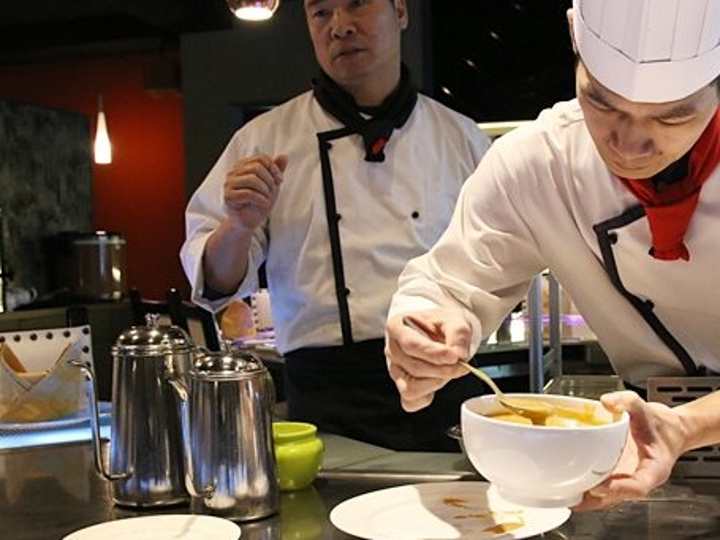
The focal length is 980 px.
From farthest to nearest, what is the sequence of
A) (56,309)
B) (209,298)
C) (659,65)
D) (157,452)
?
1. (56,309)
2. (209,298)
3. (157,452)
4. (659,65)

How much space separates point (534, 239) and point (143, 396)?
649mm

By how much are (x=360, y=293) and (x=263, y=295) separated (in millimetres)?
2678

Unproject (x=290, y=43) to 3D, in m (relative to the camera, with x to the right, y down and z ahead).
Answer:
(-0.50, -1.65, 7.30)

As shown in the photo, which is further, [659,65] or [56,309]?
[56,309]

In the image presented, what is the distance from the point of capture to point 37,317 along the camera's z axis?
257 inches

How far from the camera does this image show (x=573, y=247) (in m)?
1.53

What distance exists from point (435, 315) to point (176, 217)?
807 cm

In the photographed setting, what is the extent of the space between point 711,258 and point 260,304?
3.72m

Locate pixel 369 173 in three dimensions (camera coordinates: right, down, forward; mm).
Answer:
(25, -246, 2517)

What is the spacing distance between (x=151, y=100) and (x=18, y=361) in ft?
23.8

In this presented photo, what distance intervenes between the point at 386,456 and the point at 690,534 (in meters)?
0.61

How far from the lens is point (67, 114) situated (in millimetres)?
8630

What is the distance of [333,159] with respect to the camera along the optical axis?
2.52 metres

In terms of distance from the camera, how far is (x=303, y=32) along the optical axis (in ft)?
23.9

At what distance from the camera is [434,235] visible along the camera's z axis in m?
2.53

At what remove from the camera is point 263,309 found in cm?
499

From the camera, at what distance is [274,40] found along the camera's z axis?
734 centimetres

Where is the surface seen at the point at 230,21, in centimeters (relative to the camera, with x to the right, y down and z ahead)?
(-96, -185, 749)

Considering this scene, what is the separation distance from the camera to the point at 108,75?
9210 millimetres

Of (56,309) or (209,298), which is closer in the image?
(209,298)

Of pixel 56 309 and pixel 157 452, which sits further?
pixel 56 309

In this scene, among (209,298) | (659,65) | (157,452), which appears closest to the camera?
(659,65)
